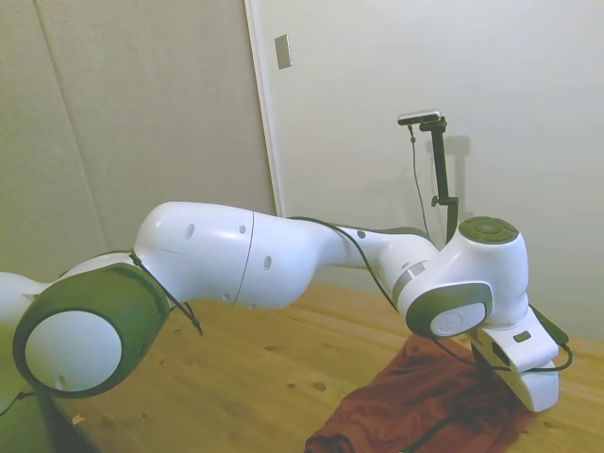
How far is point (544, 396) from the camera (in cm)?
48.4
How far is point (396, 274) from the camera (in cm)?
50.8
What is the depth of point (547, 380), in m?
0.478
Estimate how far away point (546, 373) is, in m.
0.478
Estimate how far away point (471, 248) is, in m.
0.451
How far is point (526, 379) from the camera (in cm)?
47.8
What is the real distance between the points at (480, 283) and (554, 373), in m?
0.159
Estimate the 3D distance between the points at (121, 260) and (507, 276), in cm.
43.4
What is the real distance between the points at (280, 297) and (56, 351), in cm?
19.9
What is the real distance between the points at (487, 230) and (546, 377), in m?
0.206
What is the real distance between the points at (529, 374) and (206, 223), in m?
0.442
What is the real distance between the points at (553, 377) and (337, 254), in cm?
31.3
